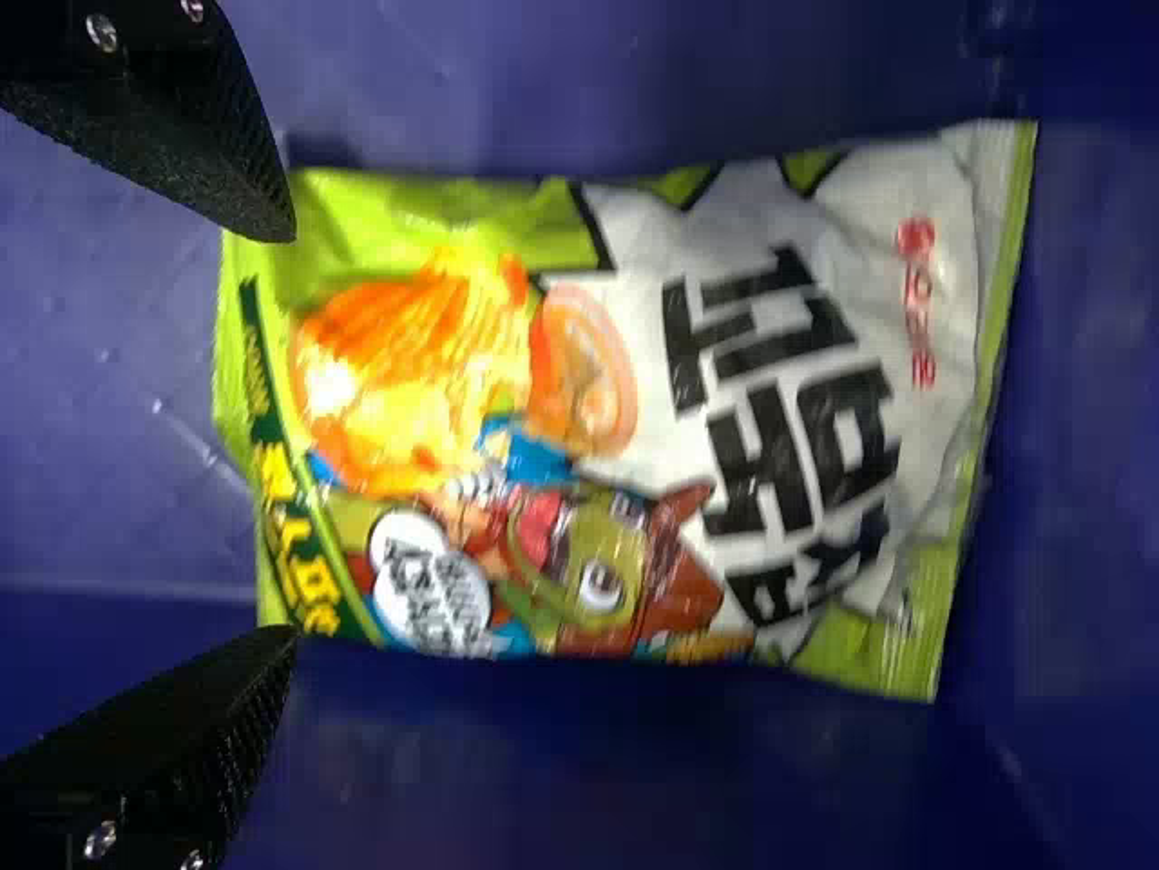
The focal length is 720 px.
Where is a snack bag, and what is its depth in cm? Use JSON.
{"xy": [658, 417], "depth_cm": 19.0}
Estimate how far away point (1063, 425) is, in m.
0.179
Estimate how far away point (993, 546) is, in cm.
20.6
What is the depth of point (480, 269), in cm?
19.6
